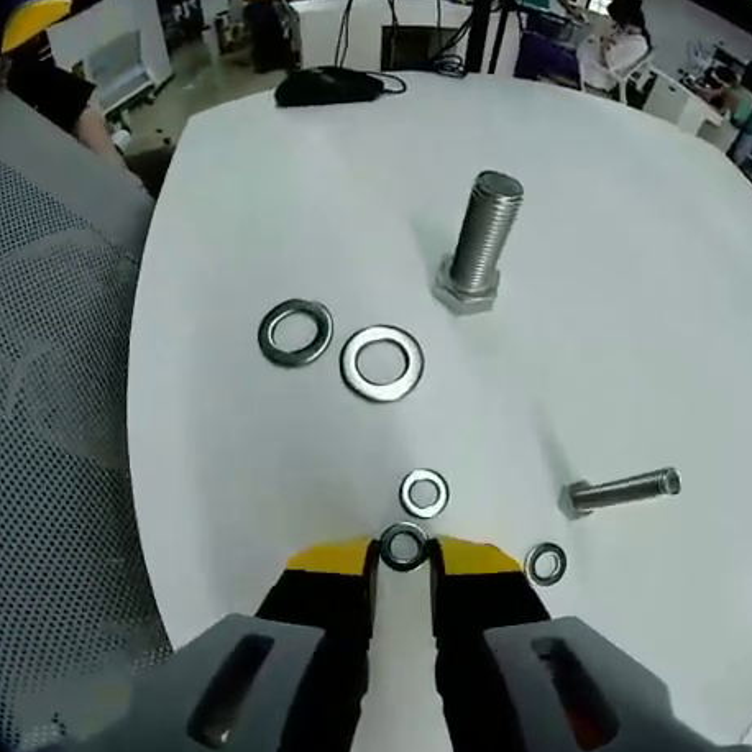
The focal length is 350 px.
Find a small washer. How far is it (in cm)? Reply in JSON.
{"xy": [383, 393], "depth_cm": 14.9}
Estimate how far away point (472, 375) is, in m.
0.155
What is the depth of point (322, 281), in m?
0.172
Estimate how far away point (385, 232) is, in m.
0.187
